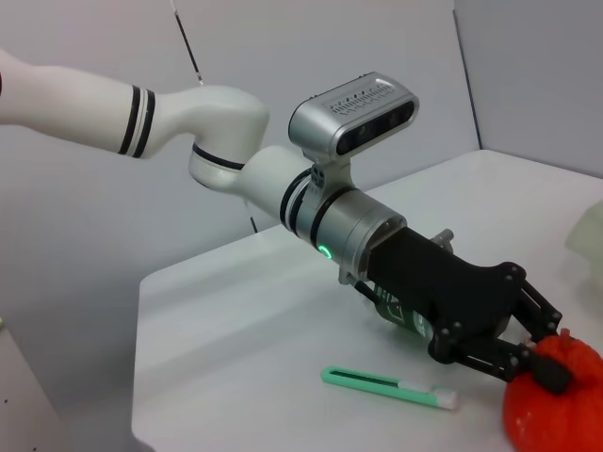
Work out how far the spot at pixel [548, 34] is from the camera's viewpoint.
(1) 1040 mm
(2) 704 mm
(3) 1538 mm
2
Tell me the distance from the viewpoint to the spot at pixel [427, 124].
(1) 1370 mm
(2) 930 mm
2
how far away is the spot at pixel [21, 50] from the camera in this shot
(1) 768 mm
(2) 1186 mm
1
Camera-to-spot at pixel [236, 370] range?
(1) 556 mm
(2) 73 mm
(3) 143 mm
(4) 282 mm
1
Work out whether the spot at pixel [282, 99] or the spot at pixel [145, 126] is the more distant one.
(1) the spot at pixel [145, 126]
(2) the spot at pixel [282, 99]
2
what depth is the spot at pixel [275, 184] at
(1) 770 mm
(2) 477 mm
2
What's the as-the-crow-flies distance from the spot at pixel [275, 184] to the spot at pixel [21, 50]?
(1) 501 mm
(2) 261 mm
1
